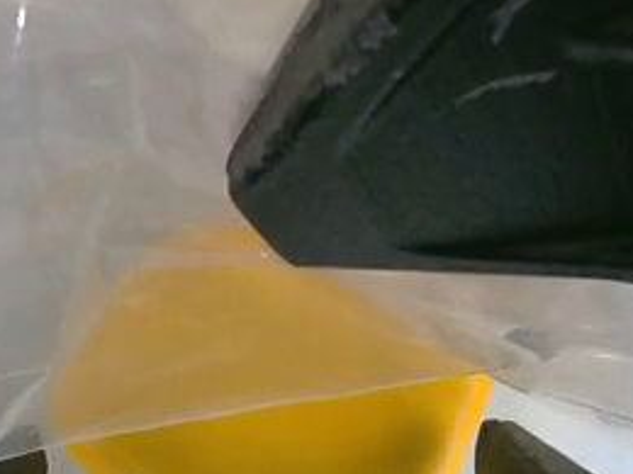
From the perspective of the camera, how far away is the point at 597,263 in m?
0.08

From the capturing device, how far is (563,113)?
7.1 cm

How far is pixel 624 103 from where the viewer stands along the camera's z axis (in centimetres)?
6.8

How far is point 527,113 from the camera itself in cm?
7.2

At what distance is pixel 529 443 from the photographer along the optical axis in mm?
134

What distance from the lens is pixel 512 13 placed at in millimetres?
65
